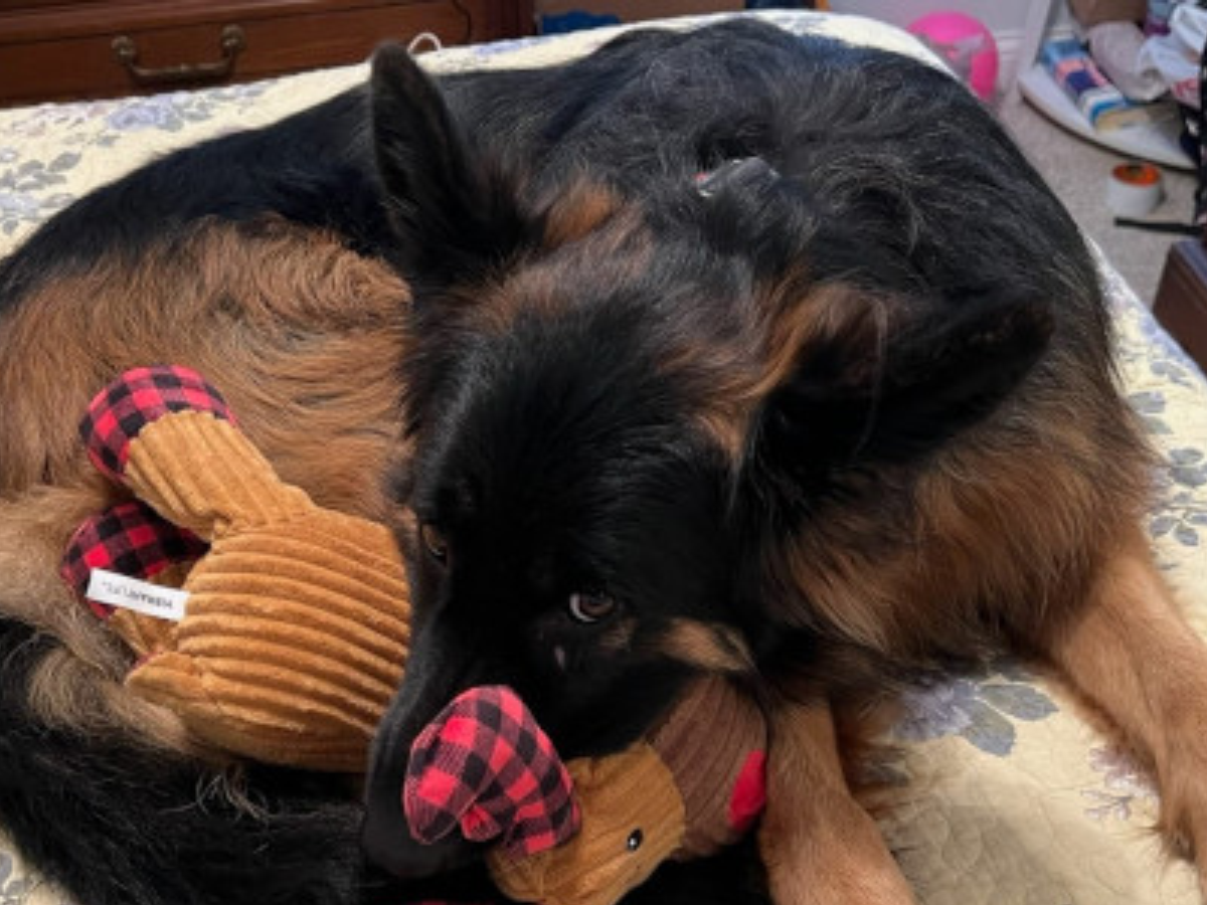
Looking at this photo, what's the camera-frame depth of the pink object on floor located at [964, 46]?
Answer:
Close to 1.90 m.
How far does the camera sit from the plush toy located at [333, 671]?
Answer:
The depth is 0.74 m.
